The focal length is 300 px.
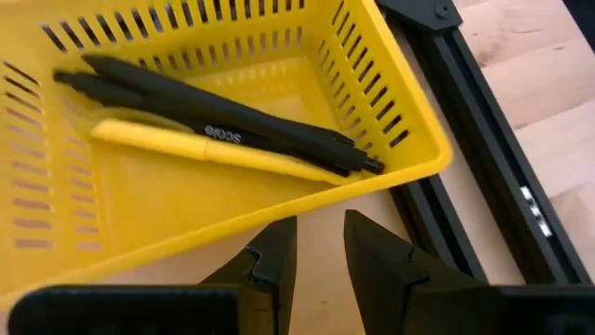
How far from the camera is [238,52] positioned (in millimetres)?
173

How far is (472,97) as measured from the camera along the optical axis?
0.562 ft

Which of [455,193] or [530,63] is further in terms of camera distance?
[530,63]

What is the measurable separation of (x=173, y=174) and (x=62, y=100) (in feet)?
0.212

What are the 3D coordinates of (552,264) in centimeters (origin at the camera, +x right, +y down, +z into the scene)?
(13.3, 4.9, 15.5)

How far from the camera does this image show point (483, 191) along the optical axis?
17.7cm

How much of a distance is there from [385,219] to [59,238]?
155mm

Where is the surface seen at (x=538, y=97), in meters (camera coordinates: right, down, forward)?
(0.162, -0.049, 0.201)

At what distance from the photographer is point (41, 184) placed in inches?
4.98

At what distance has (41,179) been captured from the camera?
0.418 feet

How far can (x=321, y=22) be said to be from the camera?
166 millimetres

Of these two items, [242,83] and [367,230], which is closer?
[367,230]

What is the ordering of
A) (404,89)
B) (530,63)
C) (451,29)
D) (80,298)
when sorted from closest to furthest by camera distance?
(80,298) → (404,89) → (451,29) → (530,63)

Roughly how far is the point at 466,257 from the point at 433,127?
0.242 ft

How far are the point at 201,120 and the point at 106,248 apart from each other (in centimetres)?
8.0

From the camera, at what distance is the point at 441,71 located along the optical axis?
181 millimetres

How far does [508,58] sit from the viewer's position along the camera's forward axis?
20.5 centimetres

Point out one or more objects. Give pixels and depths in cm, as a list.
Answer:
- pens [223,117]: 15.7 cm
